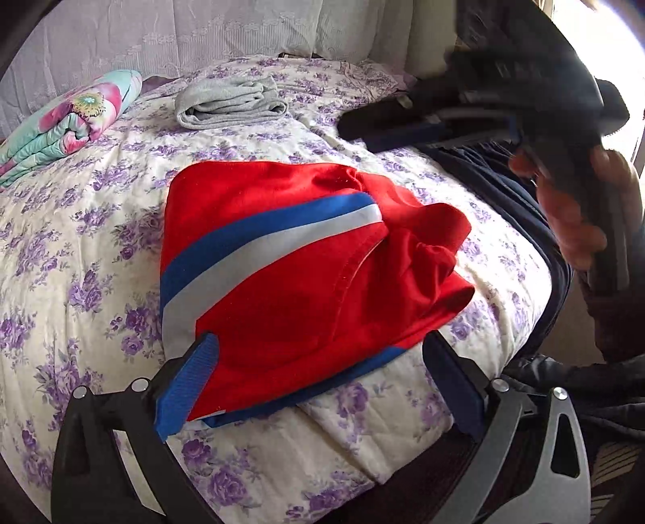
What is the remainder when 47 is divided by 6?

The remainder is 5.

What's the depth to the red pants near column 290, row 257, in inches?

about 5.3 inches

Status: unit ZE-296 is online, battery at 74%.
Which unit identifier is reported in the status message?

The reported unit identifier is ZE-296.

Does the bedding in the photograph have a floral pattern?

Yes, it does.

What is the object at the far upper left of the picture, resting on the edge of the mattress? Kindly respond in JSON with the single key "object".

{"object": "rolled multicoloured blanket or cloth"}

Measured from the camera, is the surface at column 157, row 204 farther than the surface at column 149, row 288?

yes

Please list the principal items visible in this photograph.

The view includes a bed with patterned bedding, a red garment with blue and white stripes, a folded grey cloth, a rolled colourful blanket, dark fabric, and a hand holding a black gripper device.

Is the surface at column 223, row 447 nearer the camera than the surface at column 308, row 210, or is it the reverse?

the surface at column 223, row 447

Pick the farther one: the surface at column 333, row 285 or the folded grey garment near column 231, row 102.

the folded grey garment near column 231, row 102

